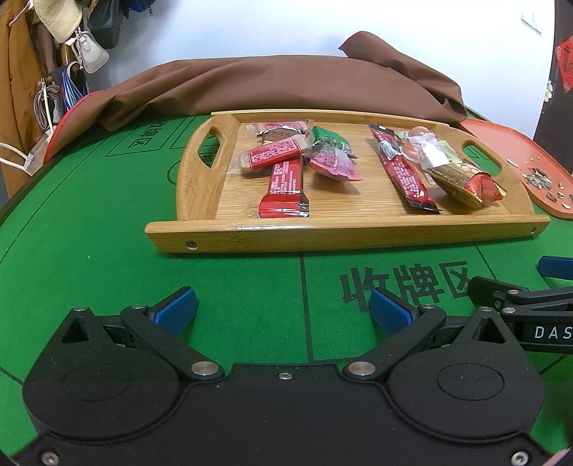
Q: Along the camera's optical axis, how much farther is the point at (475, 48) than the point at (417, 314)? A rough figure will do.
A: About 0.62 m
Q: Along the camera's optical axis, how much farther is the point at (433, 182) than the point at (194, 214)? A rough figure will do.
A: About 0.06 m
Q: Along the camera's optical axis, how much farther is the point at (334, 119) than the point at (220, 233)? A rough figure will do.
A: About 0.20 m
